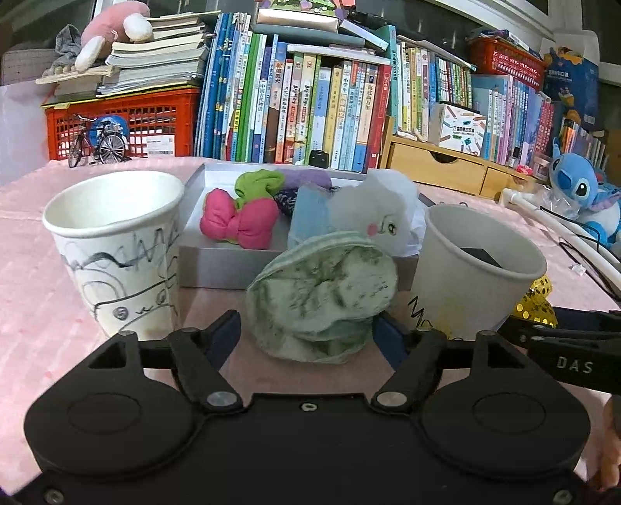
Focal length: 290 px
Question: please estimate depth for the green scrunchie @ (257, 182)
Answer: 26.0 centimetres

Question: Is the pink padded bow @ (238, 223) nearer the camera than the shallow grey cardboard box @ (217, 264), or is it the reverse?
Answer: the shallow grey cardboard box

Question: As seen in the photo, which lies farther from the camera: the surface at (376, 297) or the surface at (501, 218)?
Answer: the surface at (501, 218)

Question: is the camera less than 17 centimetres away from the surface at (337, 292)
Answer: yes

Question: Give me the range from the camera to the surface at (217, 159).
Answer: 49.5 centimetres

